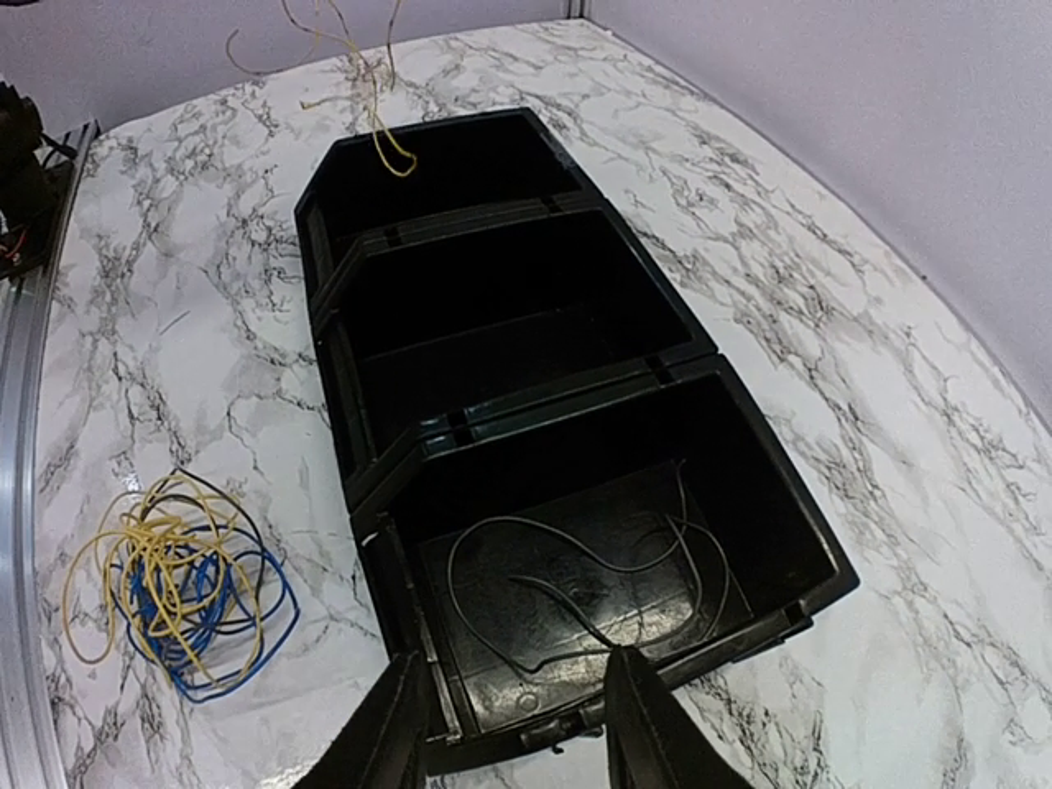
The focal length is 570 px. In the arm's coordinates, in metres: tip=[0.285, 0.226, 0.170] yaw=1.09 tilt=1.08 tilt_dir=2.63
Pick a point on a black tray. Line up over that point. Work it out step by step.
Black tray: pixel (594, 464)
Where the gripper would land: (497, 719)
Gap right in the image: about 0.045 m
Gap up in the image: about 0.116 m
Image right, in the arm's axes = (cos(yaw), sin(yaw)) = (cos(1.09), sin(1.09)) = (0.462, 0.887)
Image up, in the arm's axes = (-sin(yaw), cos(yaw)) = (-0.887, 0.462)
Move = gap right * image right + gap up * image up = 0.045 * (0.462, 0.887) + 0.116 * (-0.887, 0.462) = (-0.082, 0.094) m
Target = tip + move = (0.285, 0.226) + (-0.082, 0.094) = (0.203, 0.320) m
Distance to move = sqrt((-0.082)^2 + 0.094^2) = 0.125 m
Lined up before the move (within 0.02 m)? 0.125 >= 0.02, so no
